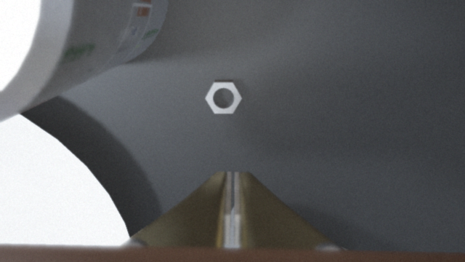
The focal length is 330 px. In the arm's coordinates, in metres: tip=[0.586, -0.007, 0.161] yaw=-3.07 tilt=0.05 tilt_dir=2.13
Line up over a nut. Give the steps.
Nut: pixel (218, 105)
Going straight down, the gripper lands at: (231, 125)
Gap right in the image ≈ -0.007 m
Gap up in the image ≈ 0.013 m
Image right, in the arm's axes = (cos(yaw), sin(yaw)) = (cos(-3.07), sin(-3.07)) = (-0.997, -0.072)
Image up, in the arm's axes = (-sin(yaw), cos(yaw)) = (0.072, -0.997)
Move = gap right × image right + gap up × image up = -0.007 × (-0.997, -0.072) + 0.013 × (0.072, -0.997) = (0.008, -0.012) m
Goal = tip + move = (0.586, -0.007) + (0.008, -0.012) = (0.594, -0.019) m
Distance to move = √(0.008² + (-0.012)²) = 0.014 m
Lined up before moving (within 0.02 m)? 0.014 < 0.02, so yes
